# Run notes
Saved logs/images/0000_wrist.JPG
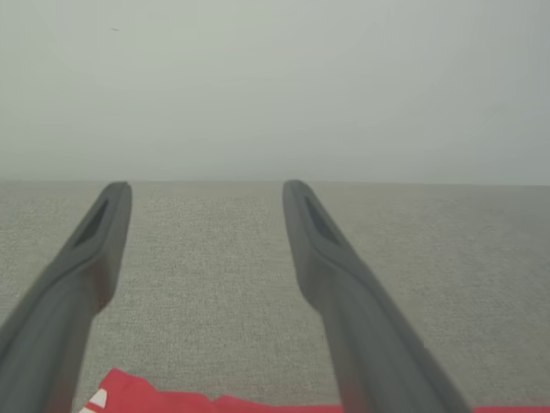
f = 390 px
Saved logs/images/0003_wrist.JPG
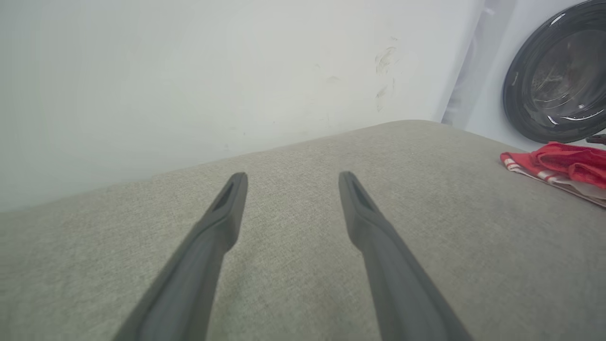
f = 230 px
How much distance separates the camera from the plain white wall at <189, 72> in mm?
372
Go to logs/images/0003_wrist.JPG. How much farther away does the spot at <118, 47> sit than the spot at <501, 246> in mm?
127
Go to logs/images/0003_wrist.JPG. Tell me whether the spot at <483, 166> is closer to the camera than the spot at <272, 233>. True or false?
False
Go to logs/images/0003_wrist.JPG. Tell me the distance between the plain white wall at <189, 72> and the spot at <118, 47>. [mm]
95
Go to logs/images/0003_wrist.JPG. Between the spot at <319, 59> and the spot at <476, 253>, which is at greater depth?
spot at <319, 59>
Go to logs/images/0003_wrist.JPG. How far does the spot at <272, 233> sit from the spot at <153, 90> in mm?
313
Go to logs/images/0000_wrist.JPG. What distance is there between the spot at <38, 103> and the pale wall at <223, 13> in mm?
309
